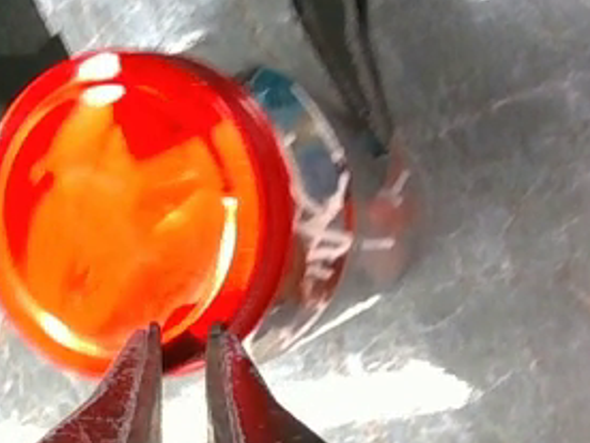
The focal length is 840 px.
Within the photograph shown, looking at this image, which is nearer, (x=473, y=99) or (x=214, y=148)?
(x=214, y=148)

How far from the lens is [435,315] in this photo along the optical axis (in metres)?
0.265

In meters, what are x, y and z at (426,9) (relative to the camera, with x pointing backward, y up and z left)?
(-0.264, 0.065, -0.039)

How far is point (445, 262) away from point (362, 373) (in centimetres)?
4.5

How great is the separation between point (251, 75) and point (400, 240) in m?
0.094

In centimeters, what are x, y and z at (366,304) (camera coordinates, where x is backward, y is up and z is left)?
(-27.1, -2.7, -2.2)

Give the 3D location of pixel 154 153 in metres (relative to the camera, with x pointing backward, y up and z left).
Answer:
(-0.150, 0.012, 0.026)

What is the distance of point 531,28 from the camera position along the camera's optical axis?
0.836ft

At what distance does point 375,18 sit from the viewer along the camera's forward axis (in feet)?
0.881

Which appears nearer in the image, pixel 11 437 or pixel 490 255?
pixel 490 255

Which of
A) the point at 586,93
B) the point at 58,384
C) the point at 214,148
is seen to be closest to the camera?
the point at 214,148

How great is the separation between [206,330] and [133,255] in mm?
20

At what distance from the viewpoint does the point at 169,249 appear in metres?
0.150

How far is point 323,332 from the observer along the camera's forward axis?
27.6 cm

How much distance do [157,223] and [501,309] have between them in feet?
0.464

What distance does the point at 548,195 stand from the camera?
0.255 m

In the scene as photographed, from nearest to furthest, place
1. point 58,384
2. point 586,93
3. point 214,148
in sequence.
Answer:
1. point 214,148
2. point 586,93
3. point 58,384

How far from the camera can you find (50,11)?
304 millimetres

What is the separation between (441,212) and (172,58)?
0.436 feet

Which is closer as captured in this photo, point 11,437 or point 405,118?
point 405,118

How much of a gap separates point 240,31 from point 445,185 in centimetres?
8.5

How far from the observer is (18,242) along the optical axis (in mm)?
158

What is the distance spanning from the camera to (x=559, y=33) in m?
0.253
